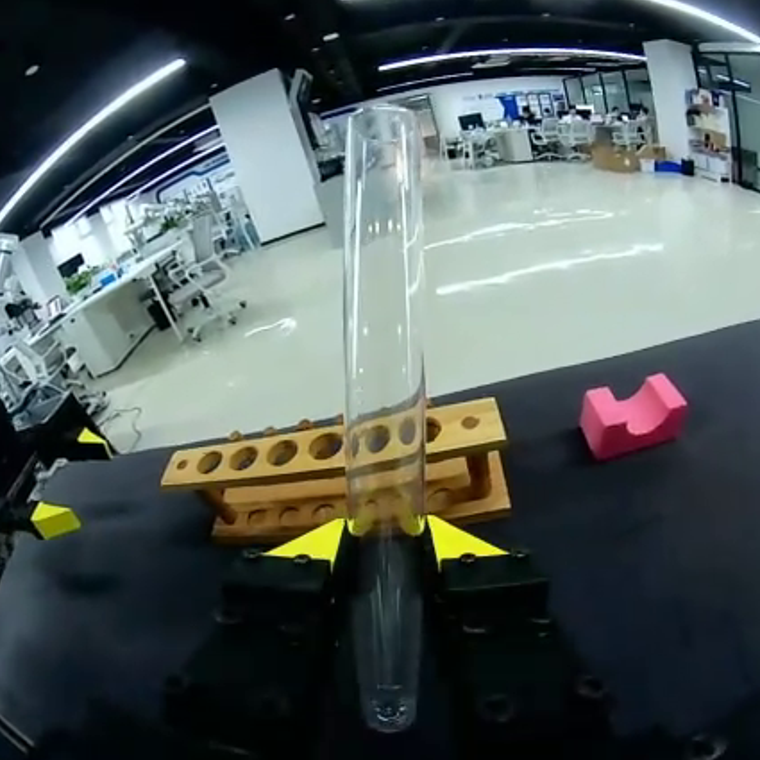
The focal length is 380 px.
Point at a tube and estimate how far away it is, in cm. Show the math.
Location: (381, 147)
Edge pixels: (345, 418), (423, 418)
Size in the image = 423 - 345 = 78 px
Real size ≈ 1.9 cm
Depth = focal length × real size / size in the image = 380 × 1.9 / 78 = 9.3 cm
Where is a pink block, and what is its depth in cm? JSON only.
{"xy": [648, 419], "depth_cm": 24.6}
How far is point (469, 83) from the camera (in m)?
4.83
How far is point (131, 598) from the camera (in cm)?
23.8
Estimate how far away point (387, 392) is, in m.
0.09
